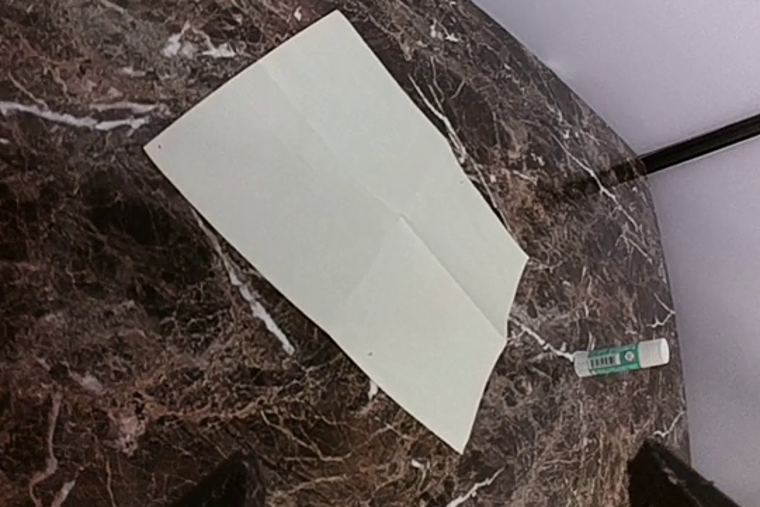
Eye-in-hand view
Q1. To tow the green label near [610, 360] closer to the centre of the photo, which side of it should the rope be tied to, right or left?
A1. Left.

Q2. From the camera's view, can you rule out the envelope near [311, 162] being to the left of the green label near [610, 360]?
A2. No.

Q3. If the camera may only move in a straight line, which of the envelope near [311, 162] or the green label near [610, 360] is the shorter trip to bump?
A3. The envelope.

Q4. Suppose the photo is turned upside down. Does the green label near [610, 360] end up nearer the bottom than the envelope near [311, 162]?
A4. No.

